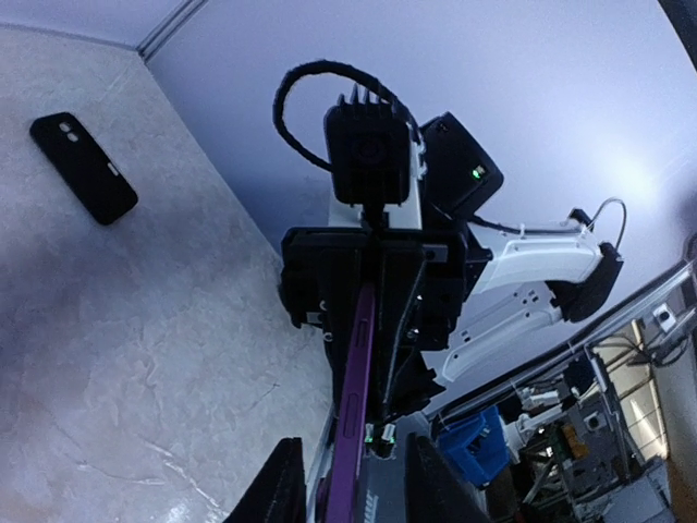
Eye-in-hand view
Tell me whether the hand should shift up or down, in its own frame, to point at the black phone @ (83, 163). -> up
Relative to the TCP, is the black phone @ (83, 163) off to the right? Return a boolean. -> false
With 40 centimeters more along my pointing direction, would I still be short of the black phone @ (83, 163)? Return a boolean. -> false
